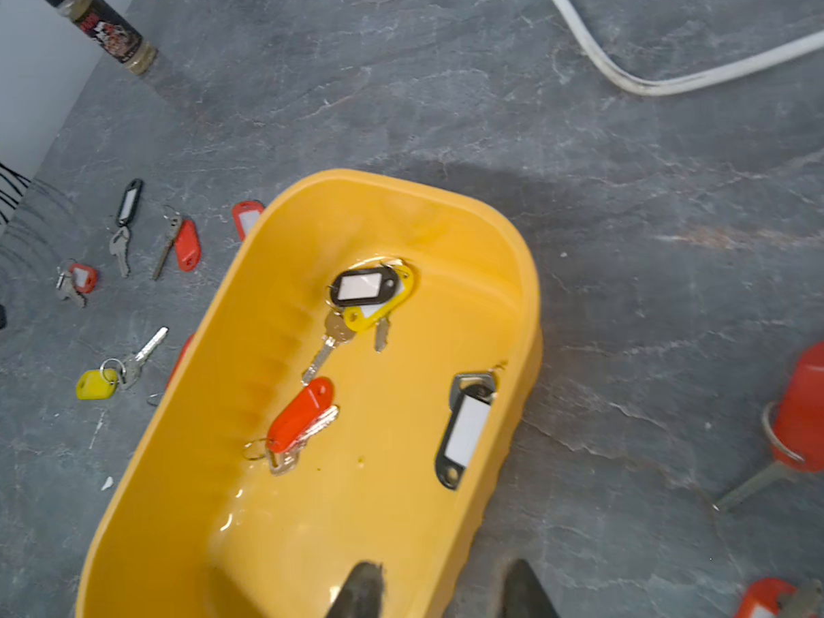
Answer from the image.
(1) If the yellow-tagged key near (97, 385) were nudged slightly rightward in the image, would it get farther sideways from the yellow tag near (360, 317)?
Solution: no
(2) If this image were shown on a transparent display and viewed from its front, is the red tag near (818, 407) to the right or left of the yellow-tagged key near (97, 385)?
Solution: right
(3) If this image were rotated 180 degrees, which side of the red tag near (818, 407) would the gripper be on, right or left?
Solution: right
